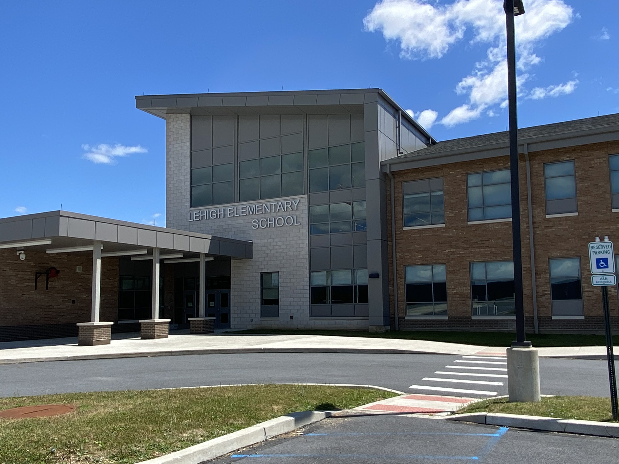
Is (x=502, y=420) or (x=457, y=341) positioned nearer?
(x=502, y=420)

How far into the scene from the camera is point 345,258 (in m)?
28.5

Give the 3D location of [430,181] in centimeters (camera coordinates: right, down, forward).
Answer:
(556, -232, 2654)

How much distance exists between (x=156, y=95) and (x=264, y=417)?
28309mm

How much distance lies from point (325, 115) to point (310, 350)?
14544mm

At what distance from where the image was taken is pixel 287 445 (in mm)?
6994

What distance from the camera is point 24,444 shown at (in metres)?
6.40

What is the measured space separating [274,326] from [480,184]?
12637mm

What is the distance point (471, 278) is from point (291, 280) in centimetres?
937

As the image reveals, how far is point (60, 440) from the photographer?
6.55m

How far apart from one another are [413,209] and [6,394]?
19575mm

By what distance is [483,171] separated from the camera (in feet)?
82.8

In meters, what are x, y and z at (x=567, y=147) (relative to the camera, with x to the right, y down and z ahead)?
(10.35, -3.39, 23.12)

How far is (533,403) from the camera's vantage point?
8.63 meters

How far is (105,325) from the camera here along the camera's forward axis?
22557 millimetres

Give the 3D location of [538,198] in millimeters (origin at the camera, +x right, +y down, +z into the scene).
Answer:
(9382, -1384, 23604)

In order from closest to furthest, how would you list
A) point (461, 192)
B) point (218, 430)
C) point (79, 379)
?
point (218, 430)
point (79, 379)
point (461, 192)

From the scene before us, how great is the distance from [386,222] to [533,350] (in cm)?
1865

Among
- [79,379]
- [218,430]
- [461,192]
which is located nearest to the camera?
[218,430]

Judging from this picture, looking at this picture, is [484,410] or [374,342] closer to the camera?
[484,410]

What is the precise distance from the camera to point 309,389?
10.4 metres

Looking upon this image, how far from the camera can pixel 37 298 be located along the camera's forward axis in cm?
2595

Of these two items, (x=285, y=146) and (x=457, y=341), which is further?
(x=285, y=146)
